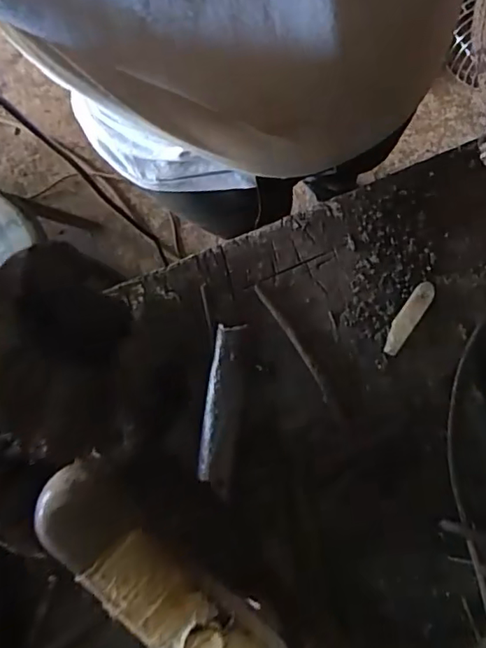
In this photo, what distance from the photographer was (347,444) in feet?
1.065

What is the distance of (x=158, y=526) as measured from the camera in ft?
0.604

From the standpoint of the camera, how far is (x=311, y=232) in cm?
33.6

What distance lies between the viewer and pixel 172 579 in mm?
181

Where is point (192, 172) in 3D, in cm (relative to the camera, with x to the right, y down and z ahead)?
(-4.2, -13.3, 47.0)

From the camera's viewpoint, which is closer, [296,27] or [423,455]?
[296,27]

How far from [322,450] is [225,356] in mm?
80

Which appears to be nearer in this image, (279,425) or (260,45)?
(260,45)

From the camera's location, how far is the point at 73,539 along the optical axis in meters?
0.178

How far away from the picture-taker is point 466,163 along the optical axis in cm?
31.6

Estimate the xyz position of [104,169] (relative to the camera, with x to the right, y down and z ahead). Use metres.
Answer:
(-0.323, -0.374, 1.322)

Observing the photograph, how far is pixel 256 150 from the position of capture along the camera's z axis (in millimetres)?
312

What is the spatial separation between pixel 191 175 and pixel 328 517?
295 millimetres

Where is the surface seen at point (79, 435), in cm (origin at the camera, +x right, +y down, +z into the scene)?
(-5.4, 3.6, 21.0)

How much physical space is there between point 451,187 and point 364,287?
8.3 cm

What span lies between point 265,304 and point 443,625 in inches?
7.78

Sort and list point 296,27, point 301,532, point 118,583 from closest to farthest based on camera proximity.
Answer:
1. point 118,583
2. point 296,27
3. point 301,532

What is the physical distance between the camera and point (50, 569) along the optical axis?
1.139 feet

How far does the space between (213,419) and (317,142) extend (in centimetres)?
16.5

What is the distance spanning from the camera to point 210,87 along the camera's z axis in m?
0.260

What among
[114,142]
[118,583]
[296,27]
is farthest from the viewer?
[114,142]

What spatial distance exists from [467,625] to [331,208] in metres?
0.242

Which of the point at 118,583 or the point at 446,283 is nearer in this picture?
the point at 118,583
